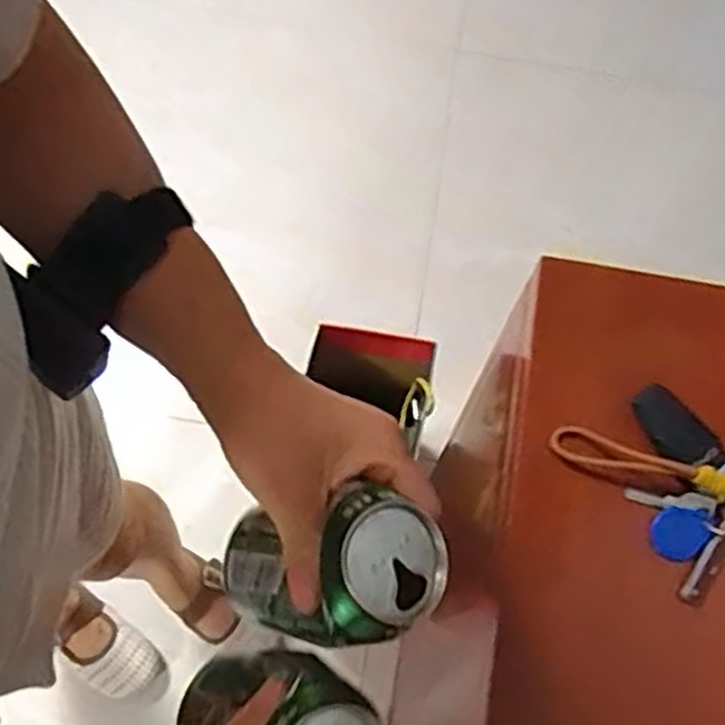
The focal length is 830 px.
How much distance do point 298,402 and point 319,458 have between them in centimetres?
2.9

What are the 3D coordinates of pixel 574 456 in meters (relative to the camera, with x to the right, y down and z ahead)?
(0.132, 0.059, 0.512)

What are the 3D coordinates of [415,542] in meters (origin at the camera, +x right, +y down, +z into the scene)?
(0.024, 0.080, 0.365)

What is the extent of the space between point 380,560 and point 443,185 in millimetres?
1480

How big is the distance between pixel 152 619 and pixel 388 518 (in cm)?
98.5

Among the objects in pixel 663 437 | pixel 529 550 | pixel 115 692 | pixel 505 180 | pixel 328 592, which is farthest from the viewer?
pixel 505 180

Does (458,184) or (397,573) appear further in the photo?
(458,184)

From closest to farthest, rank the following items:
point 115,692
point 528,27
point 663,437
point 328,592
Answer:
point 328,592, point 663,437, point 115,692, point 528,27

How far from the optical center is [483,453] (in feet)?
3.24

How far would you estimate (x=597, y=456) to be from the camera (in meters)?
0.51

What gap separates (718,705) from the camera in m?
0.53

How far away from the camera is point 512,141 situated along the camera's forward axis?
169.8 centimetres

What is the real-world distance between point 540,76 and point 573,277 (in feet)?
4.12

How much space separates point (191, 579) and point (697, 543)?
0.86m

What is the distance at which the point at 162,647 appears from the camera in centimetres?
124.5

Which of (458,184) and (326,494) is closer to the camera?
(326,494)

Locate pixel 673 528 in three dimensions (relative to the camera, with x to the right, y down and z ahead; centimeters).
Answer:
(19.1, 10.2, 50.2)

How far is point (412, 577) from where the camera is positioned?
36.3 centimetres

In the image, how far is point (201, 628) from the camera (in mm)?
1219

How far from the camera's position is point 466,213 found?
1.72m

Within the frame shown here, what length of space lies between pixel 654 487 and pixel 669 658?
0.13 meters

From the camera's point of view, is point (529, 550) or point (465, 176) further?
point (465, 176)

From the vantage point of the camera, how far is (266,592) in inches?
15.40
